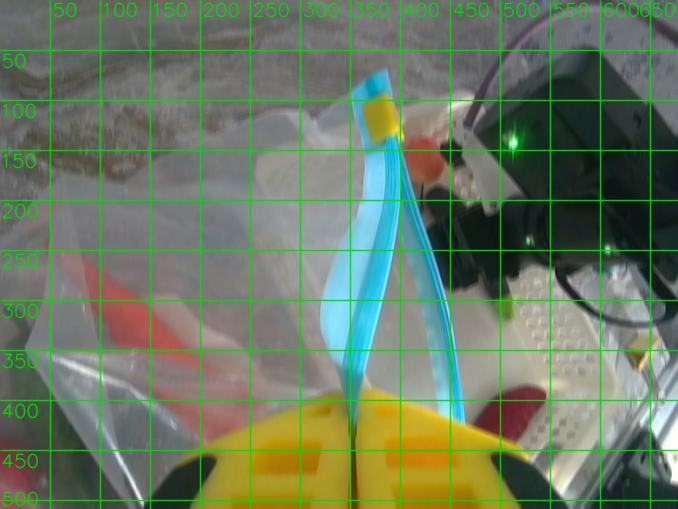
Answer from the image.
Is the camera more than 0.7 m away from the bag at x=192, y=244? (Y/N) N
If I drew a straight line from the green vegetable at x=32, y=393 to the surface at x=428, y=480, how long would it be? 0.281 m
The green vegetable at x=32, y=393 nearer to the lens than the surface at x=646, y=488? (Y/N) Y
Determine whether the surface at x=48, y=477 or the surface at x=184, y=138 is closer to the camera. The surface at x=48, y=477 sits closer.
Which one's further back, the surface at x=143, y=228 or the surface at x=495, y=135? The surface at x=143, y=228, it's more distant.
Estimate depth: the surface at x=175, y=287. It's 0.300 m away.
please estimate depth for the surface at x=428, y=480 Somewhere near 0.058 m.
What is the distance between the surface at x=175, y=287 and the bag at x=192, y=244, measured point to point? I'd say 0.035 m.
